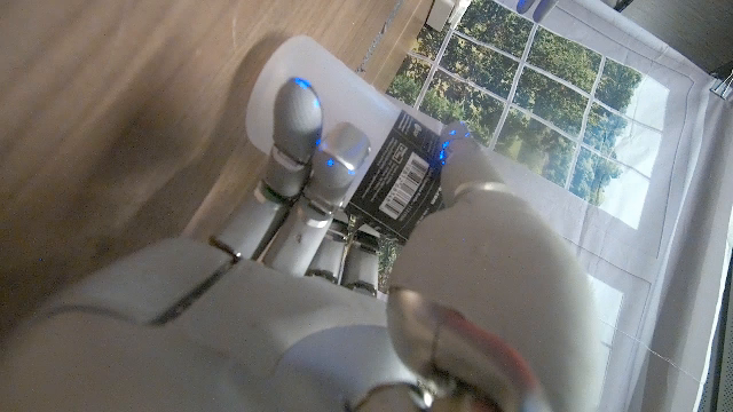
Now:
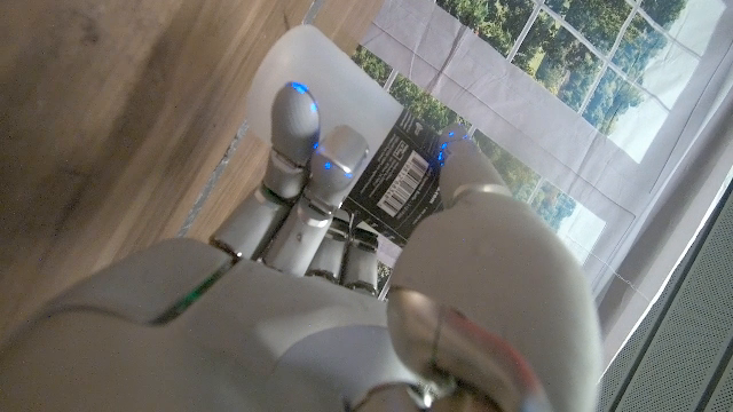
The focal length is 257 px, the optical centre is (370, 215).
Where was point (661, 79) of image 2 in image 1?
[632, 152]
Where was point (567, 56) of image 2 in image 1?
[542, 141]
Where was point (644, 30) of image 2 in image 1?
[604, 114]
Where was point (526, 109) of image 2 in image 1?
[515, 189]
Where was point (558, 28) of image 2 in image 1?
[529, 119]
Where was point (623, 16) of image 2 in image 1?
[582, 105]
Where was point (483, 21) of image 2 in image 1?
[462, 120]
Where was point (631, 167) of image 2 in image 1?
[630, 234]
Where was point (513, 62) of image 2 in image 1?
[495, 150]
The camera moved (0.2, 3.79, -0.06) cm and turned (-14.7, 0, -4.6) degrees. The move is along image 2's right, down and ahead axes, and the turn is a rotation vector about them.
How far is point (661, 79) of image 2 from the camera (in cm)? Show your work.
Match in image 1: (632, 152)
Lens distortion: small, but non-square pixels can throw off triangulation
Depth by eye ~ 58.4 cm
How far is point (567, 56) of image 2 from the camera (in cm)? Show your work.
Match in image 1: (542, 141)
Lens distortion: small, but non-square pixels can throw off triangulation
Depth by eye ~ 55.5 cm
